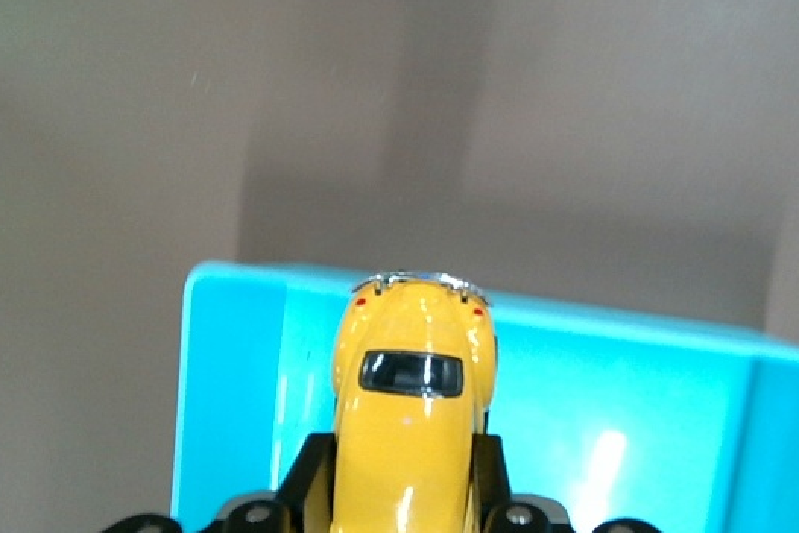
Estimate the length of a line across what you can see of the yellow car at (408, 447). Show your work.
Real size: about 3.4 cm
Edges: (337, 442), (471, 453)
Size in the image = sqrt((471 - 337)^2 + (453 - 442)^2) = 134 px
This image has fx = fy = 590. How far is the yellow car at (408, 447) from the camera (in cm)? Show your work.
Depth = focal length * real size / size in the image = 590 * 3.4 / 134 = 15.0 cm
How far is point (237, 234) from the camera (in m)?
0.389
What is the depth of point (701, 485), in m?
0.361
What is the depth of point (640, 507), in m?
0.367
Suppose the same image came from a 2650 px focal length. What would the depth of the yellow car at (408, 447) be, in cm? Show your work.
Depth = focal length * real size / size in the image = 2650 * 3.4 / 134 = 67.2 cm
